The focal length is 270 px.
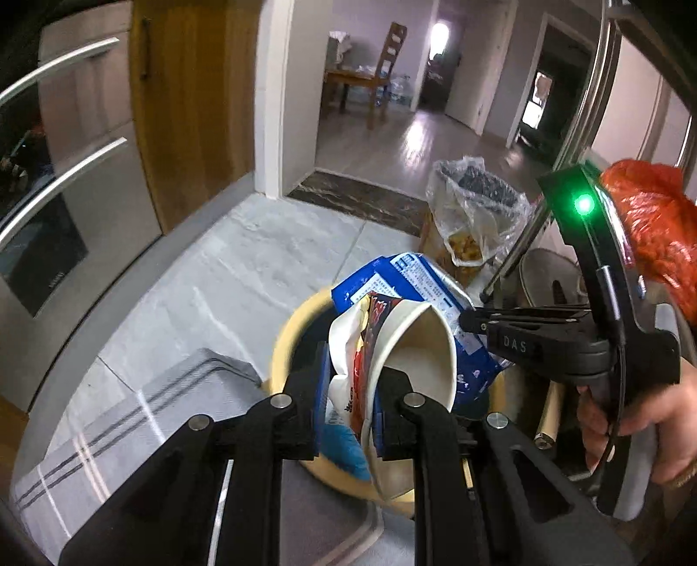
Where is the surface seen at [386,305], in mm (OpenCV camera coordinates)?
(17, 8, 111)

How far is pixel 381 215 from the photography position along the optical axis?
0.92 metres

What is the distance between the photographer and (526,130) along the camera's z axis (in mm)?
2755

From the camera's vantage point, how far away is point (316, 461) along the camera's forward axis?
0.589ft

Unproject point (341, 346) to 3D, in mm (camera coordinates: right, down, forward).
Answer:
(-2, 26, 113)

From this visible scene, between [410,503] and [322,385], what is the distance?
0.576ft

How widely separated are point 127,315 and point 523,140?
4.59 metres

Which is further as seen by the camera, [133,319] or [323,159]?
[323,159]

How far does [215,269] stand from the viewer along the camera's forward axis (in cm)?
65.4

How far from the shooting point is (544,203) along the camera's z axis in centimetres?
45.1

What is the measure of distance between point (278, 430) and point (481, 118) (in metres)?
3.55

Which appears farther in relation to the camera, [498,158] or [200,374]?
[498,158]

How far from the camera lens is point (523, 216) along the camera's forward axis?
0.50 m

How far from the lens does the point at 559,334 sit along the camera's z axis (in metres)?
0.09

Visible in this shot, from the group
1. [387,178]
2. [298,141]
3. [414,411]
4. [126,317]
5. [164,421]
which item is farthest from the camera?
[387,178]

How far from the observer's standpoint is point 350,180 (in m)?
1.08

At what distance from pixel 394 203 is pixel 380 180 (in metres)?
0.19
